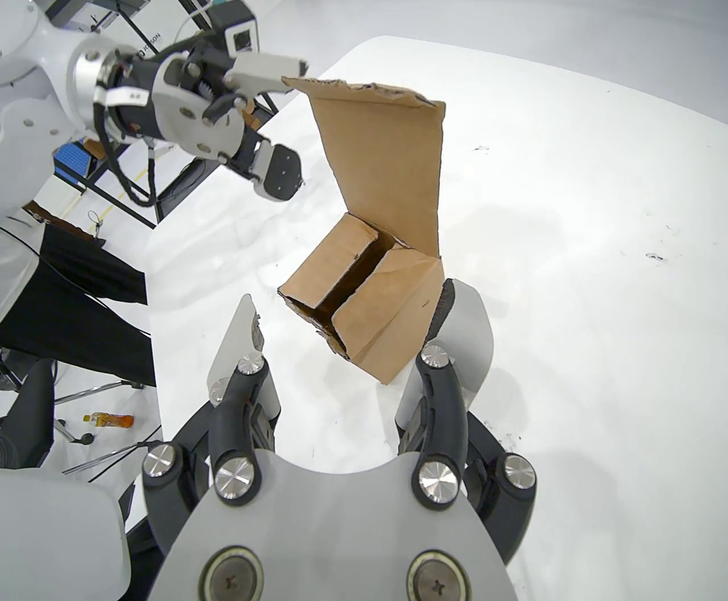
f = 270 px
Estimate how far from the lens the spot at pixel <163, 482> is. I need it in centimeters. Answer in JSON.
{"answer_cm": 6.9}
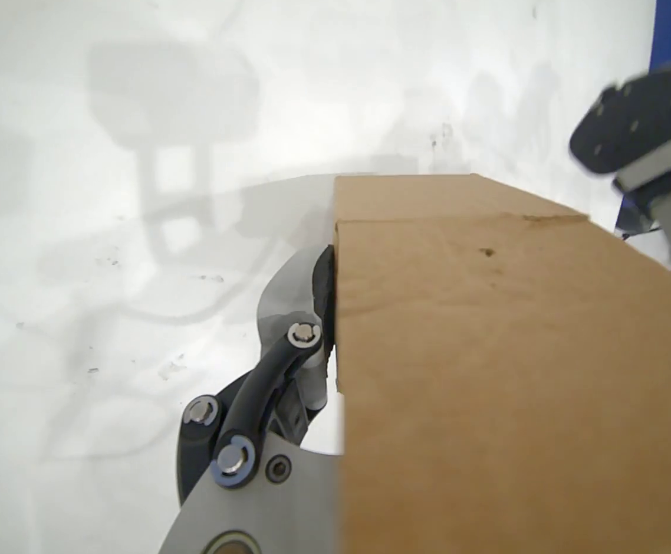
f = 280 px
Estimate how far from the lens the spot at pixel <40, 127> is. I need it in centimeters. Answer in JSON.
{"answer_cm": 10.7}
